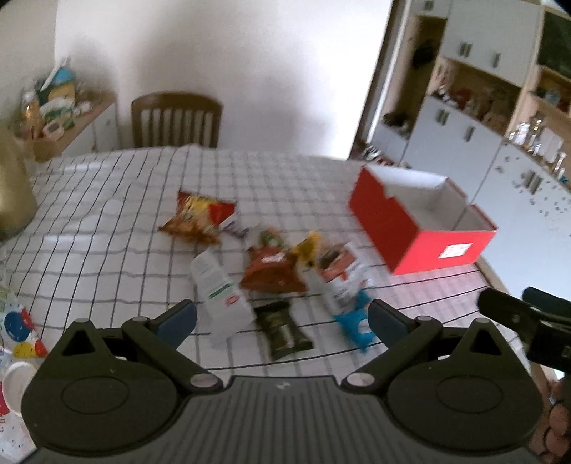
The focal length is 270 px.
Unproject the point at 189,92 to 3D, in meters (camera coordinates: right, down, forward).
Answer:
(-0.423, -0.666, 1.040)

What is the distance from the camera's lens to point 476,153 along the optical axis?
169.3 centimetres

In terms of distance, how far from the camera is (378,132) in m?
2.934

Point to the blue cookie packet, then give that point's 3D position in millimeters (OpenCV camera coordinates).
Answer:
(355, 325), at (93, 110, 319)

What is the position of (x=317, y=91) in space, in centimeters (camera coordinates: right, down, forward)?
(17.7, -74.7, 120.7)

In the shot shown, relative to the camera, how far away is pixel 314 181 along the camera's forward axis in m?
0.639

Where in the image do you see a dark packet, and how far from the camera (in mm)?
[284, 330], 304 mm

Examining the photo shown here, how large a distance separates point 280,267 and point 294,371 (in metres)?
0.133

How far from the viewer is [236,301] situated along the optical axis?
0.288 metres

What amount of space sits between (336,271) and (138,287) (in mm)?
279

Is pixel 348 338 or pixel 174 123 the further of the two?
pixel 174 123

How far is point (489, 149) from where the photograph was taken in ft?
5.115

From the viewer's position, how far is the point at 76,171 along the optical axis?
502 mm

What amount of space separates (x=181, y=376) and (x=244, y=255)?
35.7 centimetres

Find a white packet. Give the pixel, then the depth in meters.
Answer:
(220, 296), 0.296 meters

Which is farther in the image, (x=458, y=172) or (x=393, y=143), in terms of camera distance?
(x=393, y=143)

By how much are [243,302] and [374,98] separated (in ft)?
10.736

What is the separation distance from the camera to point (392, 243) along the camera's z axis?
1.446 feet

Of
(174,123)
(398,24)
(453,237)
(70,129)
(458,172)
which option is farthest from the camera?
(398,24)

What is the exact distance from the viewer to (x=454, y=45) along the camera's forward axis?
1572mm
